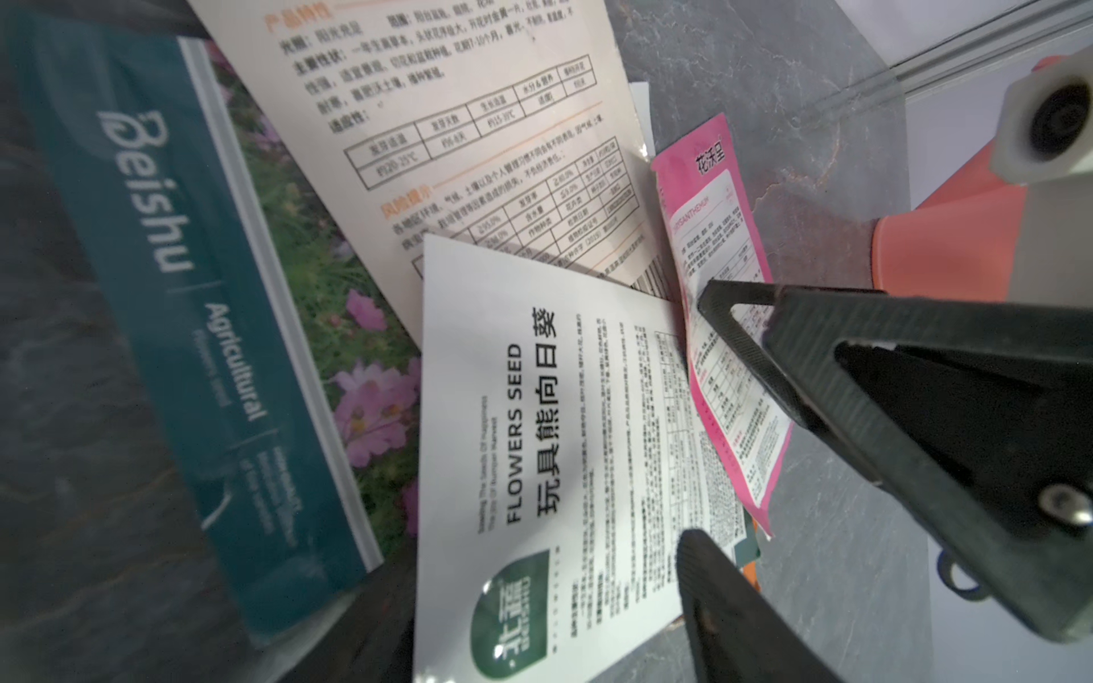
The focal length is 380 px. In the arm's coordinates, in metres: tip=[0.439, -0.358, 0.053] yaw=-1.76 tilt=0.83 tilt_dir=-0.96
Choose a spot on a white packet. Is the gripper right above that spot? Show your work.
White packet: pixel (562, 414)
Going straight down, the gripper lands at: (527, 539)
Error right in the image ≈ 0.015 m
Error up in the image ≈ 0.030 m
Image right, in the arm's axes = (cos(yaw), sin(yaw)) = (cos(-1.76), sin(-1.76)) = (-0.188, -0.982)
Image up, in the arm's axes = (-sin(yaw), cos(yaw)) = (0.982, -0.188)
Move = error right × image right + error up × image up = 0.015 × (-0.188, -0.982) + 0.030 × (0.982, -0.188) = (0.027, -0.020) m
Target = tip + move = (0.439, -0.358) + (0.027, -0.020) = (0.466, -0.378) m
Distance to move = √(0.027² + (-0.020)²) = 0.034 m
Lined up (within 0.02 m)? 0.034 ≥ 0.02, so no
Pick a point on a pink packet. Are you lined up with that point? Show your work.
Pink packet: pixel (705, 179)
Going straight down, the gripper lands at: (527, 539)
Error right in the image ≈ 0.110 m
Error up in the image ≈ 0.129 m
Image right, in the arm's axes = (cos(yaw), sin(yaw)) = (cos(-1.76), sin(-1.76)) = (-0.188, -0.982)
Image up, in the arm's axes = (-sin(yaw), cos(yaw)) = (0.982, -0.188)
Move = error right × image right + error up × image up = 0.110 × (-0.188, -0.982) + 0.129 × (0.982, -0.188) = (0.106, -0.132) m
Target = tip + move = (0.439, -0.358) + (0.106, -0.132) = (0.545, -0.490) m
Distance to move = √(0.106² + (-0.132)²) = 0.169 m
Lined up (within 0.02 m)? 0.169 ≥ 0.02, so no
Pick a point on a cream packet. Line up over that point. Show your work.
Cream packet: pixel (472, 129)
Going straight down, the gripper lands at: (527, 539)
Error right in the image ≈ -0.014 m
Error up in the image ≈ 0.106 m
Image right, in the arm's axes = (cos(yaw), sin(yaw)) = (cos(-1.76), sin(-1.76)) = (-0.188, -0.982)
Image up, in the arm's axes = (-sin(yaw), cos(yaw)) = (0.982, -0.188)
Move = error right × image right + error up × image up = -0.014 × (-0.188, -0.982) + 0.106 × (0.982, -0.188) = (0.107, -0.006) m
Target = tip + move = (0.439, -0.358) + (0.107, -0.006) = (0.546, -0.364) m
Distance to move = √(0.107² + (-0.006)²) = 0.107 m
Already lined up (within 0.02 m)? 0.107 ≥ 0.02, so no
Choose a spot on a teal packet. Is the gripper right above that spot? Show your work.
Teal packet: pixel (196, 326)
Going straight down, the gripper lands at: (527, 539)
Error right in the image ≈ -0.070 m
Error up in the image ≈ 0.051 m
Image right, in the arm's axes = (cos(yaw), sin(yaw)) = (cos(-1.76), sin(-1.76)) = (-0.188, -0.982)
Image up, in the arm's axes = (-sin(yaw), cos(yaw)) = (0.982, -0.188)
Move = error right × image right + error up × image up = -0.070 × (-0.188, -0.982) + 0.051 × (0.982, -0.188) = (0.063, 0.059) m
Target = tip + move = (0.439, -0.358) + (0.063, 0.059) = (0.502, -0.299) m
Distance to move = √(0.063² + 0.059²) = 0.086 m
Lined up (within 0.02 m)? 0.086 ≥ 0.02, so no
